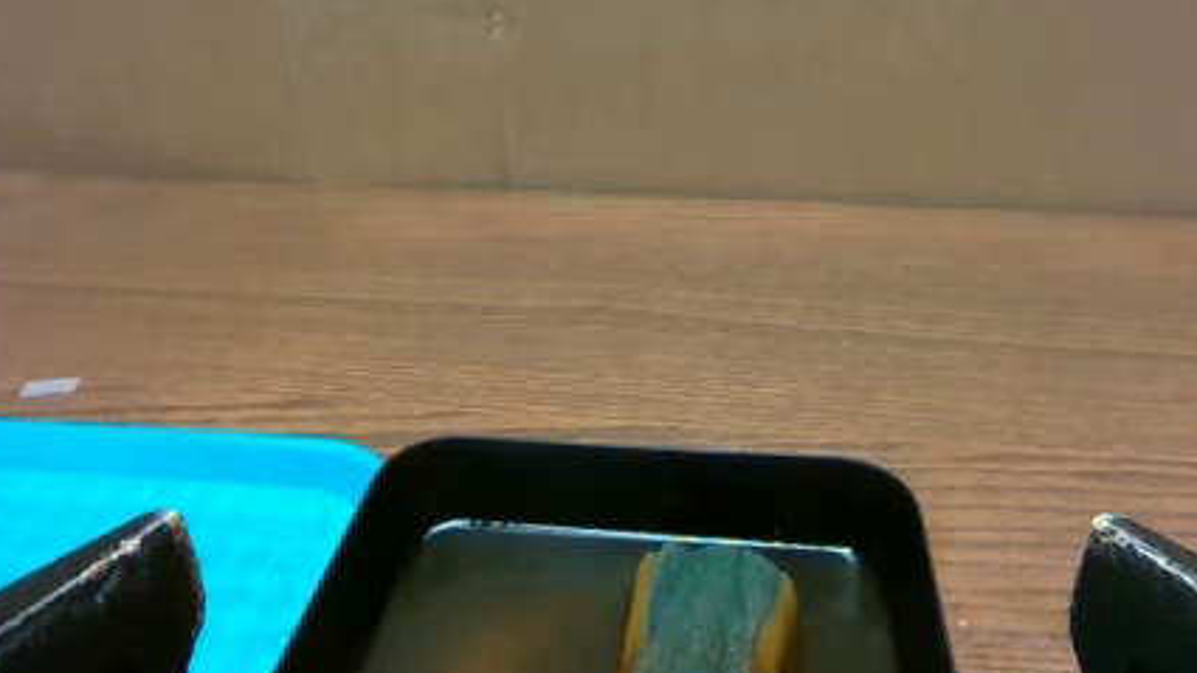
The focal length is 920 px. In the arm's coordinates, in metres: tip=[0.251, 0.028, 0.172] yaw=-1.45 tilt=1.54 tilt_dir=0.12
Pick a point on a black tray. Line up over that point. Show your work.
Black tray: at (640, 482)
Going straight down, the gripper lands: below the image
Offset right in the image ≈ -0.001 m
Offset up in the image ≈ 0.189 m
Image right, in the arm's axes = (cos(yaw), sin(yaw)) = (cos(-1.45), sin(-1.45)) = (0.121, -0.993)
Image up, in the arm's axes = (-sin(yaw), cos(yaw)) = (0.993, 0.121)
Move = offset right * image right + offset up * image up = -0.001 * (0.121, -0.993) + 0.189 * (0.993, 0.121) = (0.188, 0.024) m
Target = tip + move = (0.251, 0.028) + (0.188, 0.024) = (0.439, 0.052) m
Length of the move = sqrt(0.188^2 + 0.024^2) = 0.190 m
Already lined up (within 0.02 m)? 0.190 >= 0.02, so no
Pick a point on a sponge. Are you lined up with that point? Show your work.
Sponge: at (702, 623)
Going straight down, the gripper lands: below the image
Offset right in the image ≈ 0.018 m
Offset up in the image ≈ 0.124 m
Image right, in the arm's axes = (cos(yaw), sin(yaw)) = (cos(-1.45), sin(-1.45)) = (0.121, -0.993)
Image up, in the arm's axes = (-sin(yaw), cos(yaw)) = (0.993, 0.121)
Move = offset right * image right + offset up * image up = 0.018 * (0.121, -0.993) + 0.124 * (0.993, 0.121) = (0.125, -0.003) m
Target = tip + move = (0.251, 0.028) + (0.125, -0.003) = (0.376, 0.025) m
Length of the move = sqrt(0.125^2 + (-0.003)^2) = 0.125 m
Lined up (within 0.02 m)? 0.125 >= 0.02, so no
